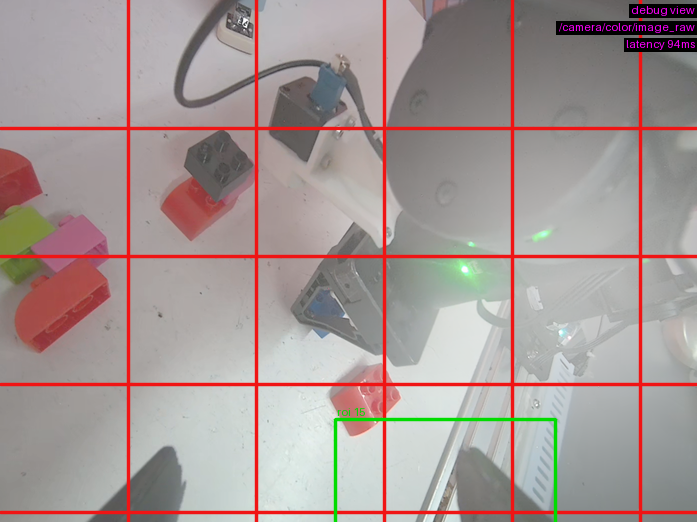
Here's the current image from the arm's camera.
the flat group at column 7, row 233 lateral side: left
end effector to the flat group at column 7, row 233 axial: 4.3 inches
